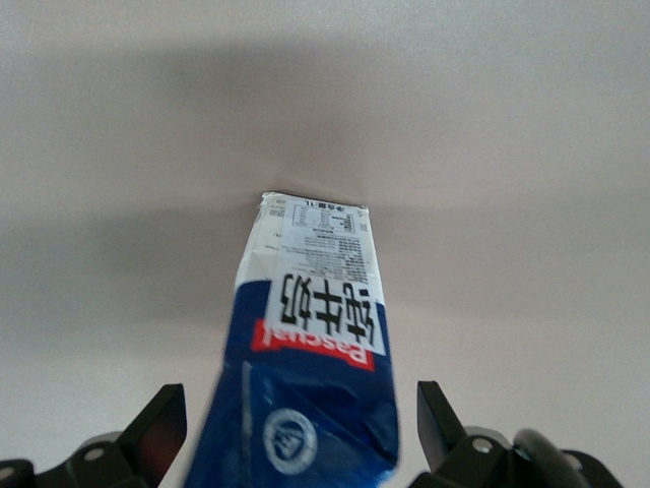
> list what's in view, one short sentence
A blue and white carton with a red label, two black gripper fingers and a plain pale surface.
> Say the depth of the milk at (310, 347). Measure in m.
The camera is 0.151 meters from the milk at (310, 347).
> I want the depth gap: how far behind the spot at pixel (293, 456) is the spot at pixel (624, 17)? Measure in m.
Estimated 0.098 meters.
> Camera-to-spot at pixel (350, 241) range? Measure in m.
The spot at pixel (350, 241) sits about 0.223 meters away.
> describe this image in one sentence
A blue and white Pascual carton, its printing upside down, sits between two black gripper fingers against a plain greyish-white surface.
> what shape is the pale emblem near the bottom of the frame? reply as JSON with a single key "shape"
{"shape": "circle"}
